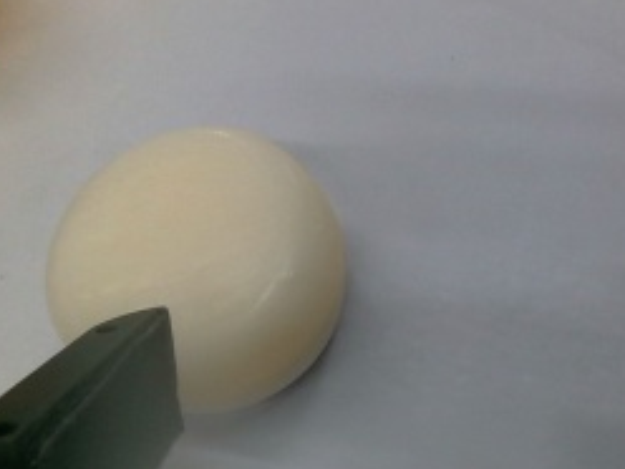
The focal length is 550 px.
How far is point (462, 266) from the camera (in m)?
0.149
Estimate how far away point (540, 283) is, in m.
0.144
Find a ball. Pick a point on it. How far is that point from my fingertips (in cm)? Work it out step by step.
Where the fingertips would meet: pixel (423, 324), depth ≈ 11.2 cm
Ball: pixel (197, 266), depth ≈ 11.6 cm
Forward = object depth − fingertip depth = 11.6 − 11.2 = 0.4 cm
Right of the fingertips ≈ -4.7 cm
Down from the fingertips ≈ -1.2 cm
Total distance = √(forward² + right² + down²) = √(0.4² + (-4.7)² + (-1.2)²) = 4.9 cm
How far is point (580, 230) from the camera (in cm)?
14.8
